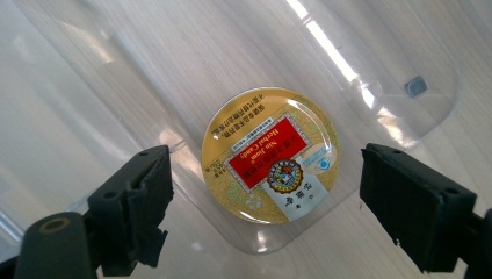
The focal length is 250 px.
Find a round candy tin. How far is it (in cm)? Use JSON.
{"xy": [269, 155], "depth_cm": 12.5}
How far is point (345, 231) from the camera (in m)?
0.159
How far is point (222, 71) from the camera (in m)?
0.146
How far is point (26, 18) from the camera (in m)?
0.140
